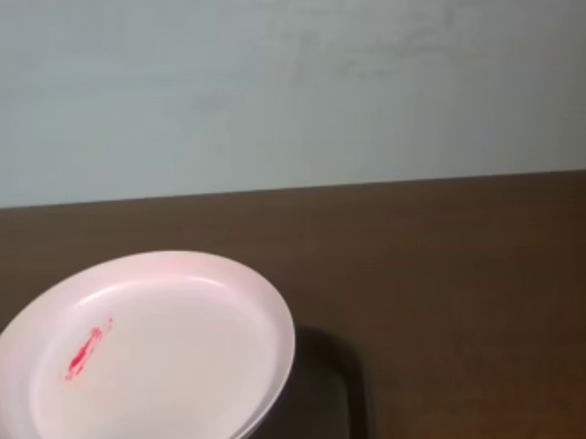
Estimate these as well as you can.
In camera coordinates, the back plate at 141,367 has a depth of 36.2 cm.
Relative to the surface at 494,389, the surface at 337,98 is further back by 24.6 cm.
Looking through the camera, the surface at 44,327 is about 37.2 cm away.
